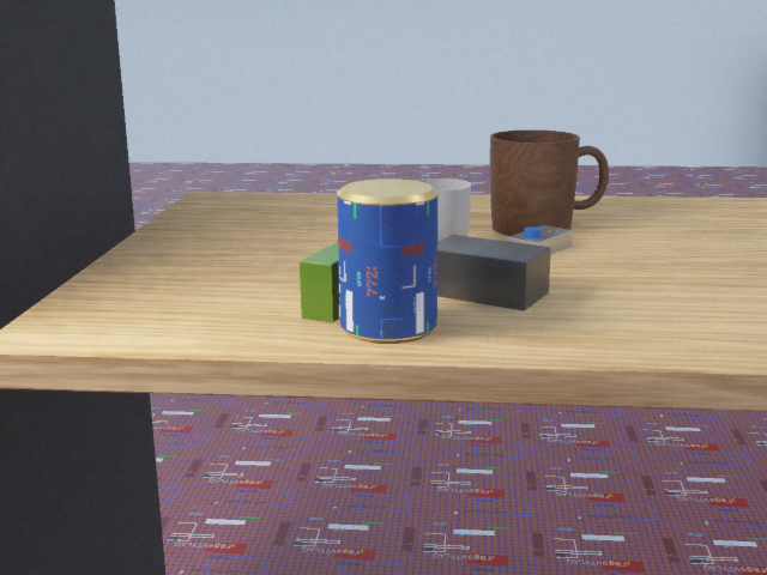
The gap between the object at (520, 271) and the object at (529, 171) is 6.3 inches.
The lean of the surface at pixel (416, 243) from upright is 0 deg.
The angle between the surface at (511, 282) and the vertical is 0 deg.
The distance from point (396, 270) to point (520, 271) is 5.1 inches.
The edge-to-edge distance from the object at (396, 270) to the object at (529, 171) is 10.4 inches.
